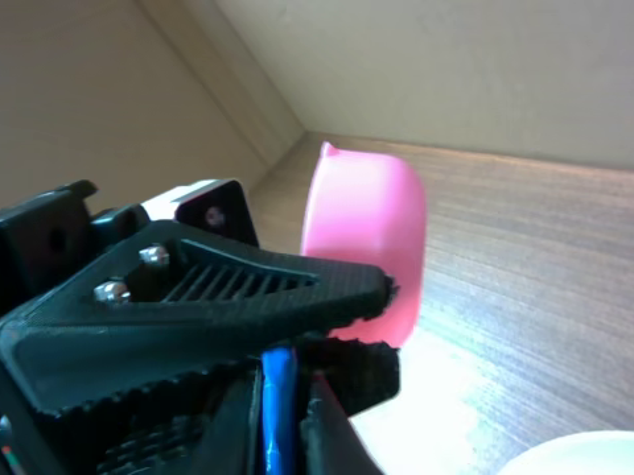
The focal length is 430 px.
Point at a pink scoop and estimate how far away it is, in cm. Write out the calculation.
Pixel: (367, 205)
Opposite edges: (302, 238), (423, 251)
Span in the image = √((423 - 302)² + (251 - 238)²) = 122 px
Actual span ≈ 3.3 cm
Depth = focal length × actual span / span in the image = 430 × 3.3 / 122 = 11.6 cm
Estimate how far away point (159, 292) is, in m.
0.12
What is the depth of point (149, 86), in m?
0.73
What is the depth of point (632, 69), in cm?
34.6
